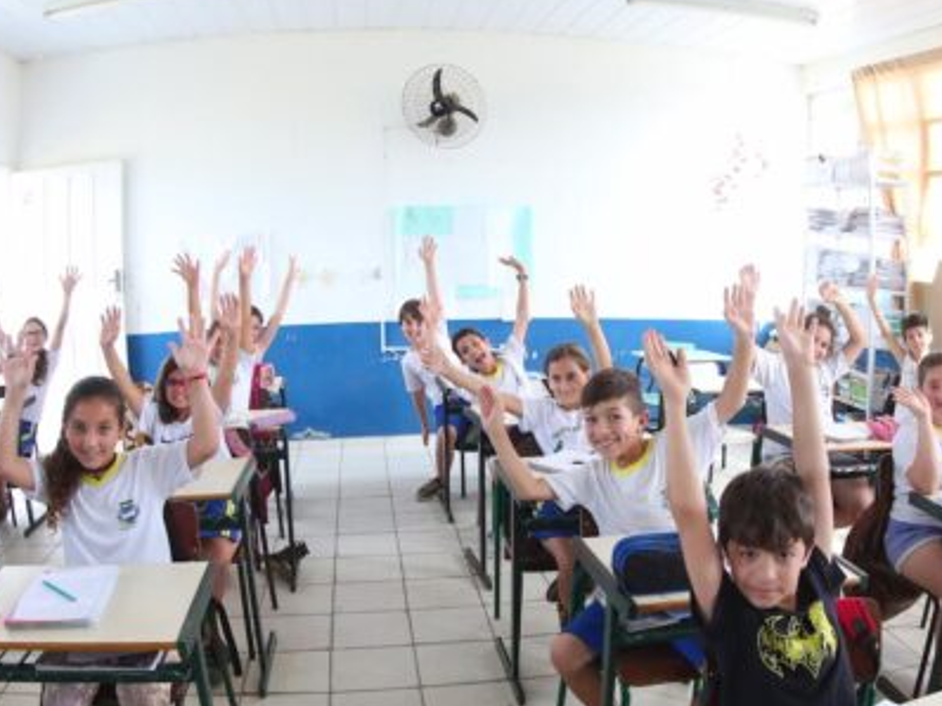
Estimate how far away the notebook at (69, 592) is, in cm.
200.4
